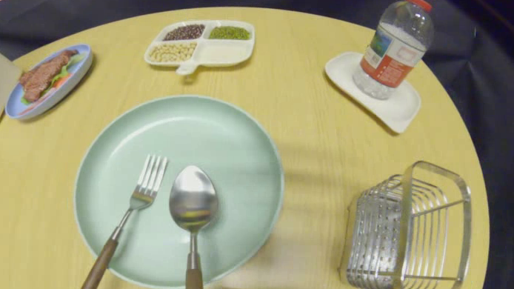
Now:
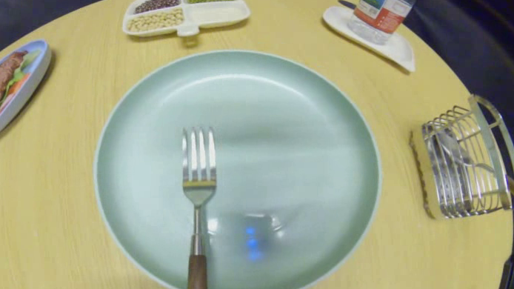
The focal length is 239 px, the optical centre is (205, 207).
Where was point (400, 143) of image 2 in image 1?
[336, 204]
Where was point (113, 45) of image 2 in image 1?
[136, 66]
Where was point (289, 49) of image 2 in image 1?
[271, 98]
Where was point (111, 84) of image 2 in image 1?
[121, 105]
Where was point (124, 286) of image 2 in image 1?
[72, 248]
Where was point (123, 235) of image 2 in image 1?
[80, 214]
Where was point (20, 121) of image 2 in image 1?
[54, 111]
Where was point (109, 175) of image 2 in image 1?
[88, 174]
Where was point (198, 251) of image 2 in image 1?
[116, 238]
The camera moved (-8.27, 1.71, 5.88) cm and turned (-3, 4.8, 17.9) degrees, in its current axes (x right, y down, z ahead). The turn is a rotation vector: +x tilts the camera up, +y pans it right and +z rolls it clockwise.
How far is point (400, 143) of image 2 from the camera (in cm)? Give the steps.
In image 1: (336, 204)
Lens distortion: too large to triangulate
Estimated depth ≈ 16.0 cm
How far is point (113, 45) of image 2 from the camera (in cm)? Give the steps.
In image 1: (136, 66)
Lens distortion: too large to triangulate
Estimated depth ≈ 20.6 cm
